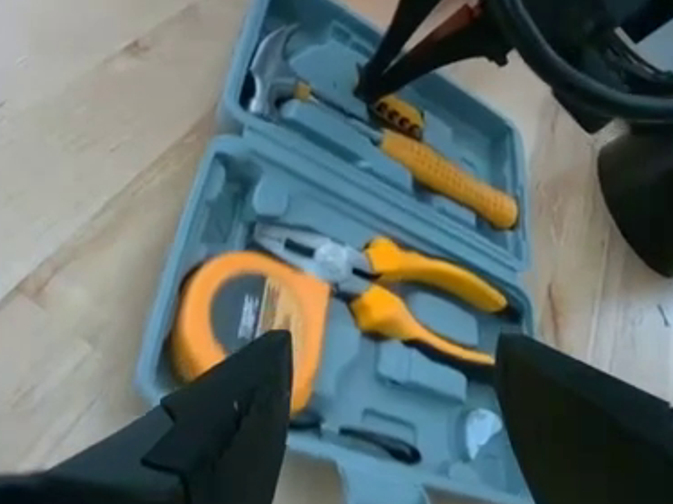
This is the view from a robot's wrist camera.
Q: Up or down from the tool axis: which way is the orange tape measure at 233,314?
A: down
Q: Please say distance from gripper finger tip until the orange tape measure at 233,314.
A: 0.126 meters
